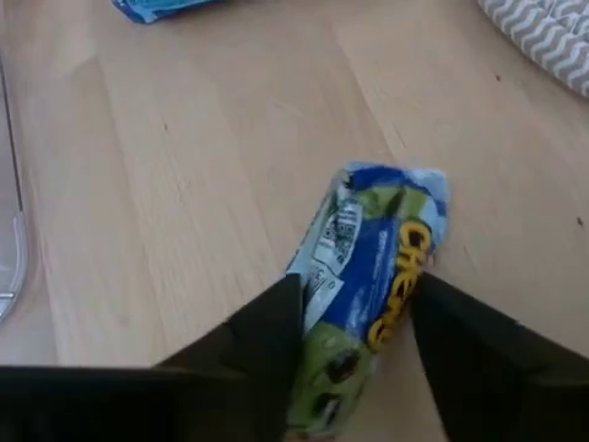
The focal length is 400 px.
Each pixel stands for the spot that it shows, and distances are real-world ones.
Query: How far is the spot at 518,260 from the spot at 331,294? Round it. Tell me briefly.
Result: Roughly 2 inches.
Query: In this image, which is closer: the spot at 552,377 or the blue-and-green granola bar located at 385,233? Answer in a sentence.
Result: That would be the spot at 552,377.
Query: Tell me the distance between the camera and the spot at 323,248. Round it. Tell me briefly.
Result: Estimated at 4 inches.
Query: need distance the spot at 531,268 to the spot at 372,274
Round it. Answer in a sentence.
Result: My estimate is 2 inches.
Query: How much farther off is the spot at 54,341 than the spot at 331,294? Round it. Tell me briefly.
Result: Looks like 2 inches.
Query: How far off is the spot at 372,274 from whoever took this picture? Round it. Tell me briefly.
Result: Estimated at 4 inches.
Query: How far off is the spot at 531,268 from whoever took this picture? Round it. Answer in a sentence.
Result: It's about 4 inches away.
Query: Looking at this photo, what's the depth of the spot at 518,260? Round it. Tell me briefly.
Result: Depth: 4 inches.
